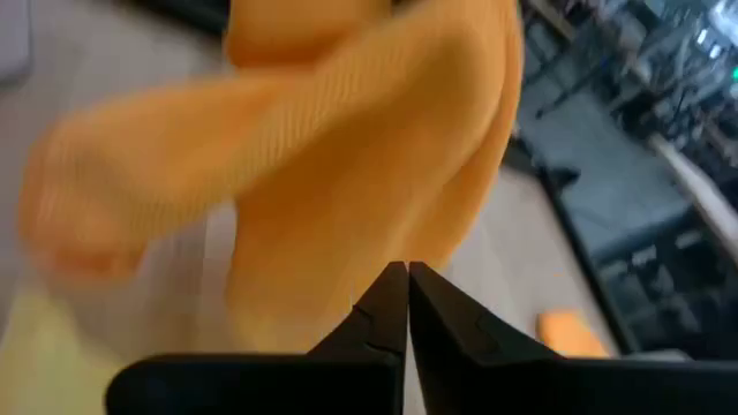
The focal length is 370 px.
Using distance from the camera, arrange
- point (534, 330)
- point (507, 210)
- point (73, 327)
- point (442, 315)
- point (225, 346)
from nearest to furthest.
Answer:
1. point (442, 315)
2. point (73, 327)
3. point (225, 346)
4. point (534, 330)
5. point (507, 210)

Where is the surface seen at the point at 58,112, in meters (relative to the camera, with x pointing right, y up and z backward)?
(-0.193, 0.059, -0.227)

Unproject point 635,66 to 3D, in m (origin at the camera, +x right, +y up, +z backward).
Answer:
(2.767, 1.494, -3.878)

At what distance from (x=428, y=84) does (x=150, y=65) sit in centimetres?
26.8

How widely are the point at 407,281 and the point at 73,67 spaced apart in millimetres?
285

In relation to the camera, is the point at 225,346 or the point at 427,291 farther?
the point at 225,346

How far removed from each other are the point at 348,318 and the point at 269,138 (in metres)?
0.059

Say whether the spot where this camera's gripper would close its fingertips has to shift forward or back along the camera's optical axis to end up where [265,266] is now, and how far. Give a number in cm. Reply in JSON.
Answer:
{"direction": "forward", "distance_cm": 3.9}

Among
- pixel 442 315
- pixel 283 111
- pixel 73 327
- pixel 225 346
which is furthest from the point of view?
pixel 225 346

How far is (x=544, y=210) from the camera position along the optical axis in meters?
0.596

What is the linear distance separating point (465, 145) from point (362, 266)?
2.33 inches

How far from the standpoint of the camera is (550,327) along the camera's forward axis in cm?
42.0

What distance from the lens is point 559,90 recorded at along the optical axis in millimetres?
3479

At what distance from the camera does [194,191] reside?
10.7cm

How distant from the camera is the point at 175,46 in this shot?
309mm

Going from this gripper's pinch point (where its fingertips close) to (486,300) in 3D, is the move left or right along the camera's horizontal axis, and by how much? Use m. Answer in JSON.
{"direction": "right", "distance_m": 0.108}

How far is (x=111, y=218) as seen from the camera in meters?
0.110

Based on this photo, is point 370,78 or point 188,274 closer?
point 370,78

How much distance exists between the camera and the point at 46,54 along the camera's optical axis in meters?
0.241

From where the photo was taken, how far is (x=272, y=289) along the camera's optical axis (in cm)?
15.1

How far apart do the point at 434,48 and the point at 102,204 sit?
0.106m

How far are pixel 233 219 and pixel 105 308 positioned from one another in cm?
9.2

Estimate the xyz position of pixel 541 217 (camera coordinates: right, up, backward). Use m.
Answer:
(0.261, -0.014, -0.575)

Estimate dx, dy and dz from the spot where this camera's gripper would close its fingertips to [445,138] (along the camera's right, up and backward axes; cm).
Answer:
(1.3, 4.1, -1.1)

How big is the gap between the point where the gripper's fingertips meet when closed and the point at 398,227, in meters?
0.031

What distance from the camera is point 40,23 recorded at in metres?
0.250

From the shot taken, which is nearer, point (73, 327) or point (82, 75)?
point (73, 327)
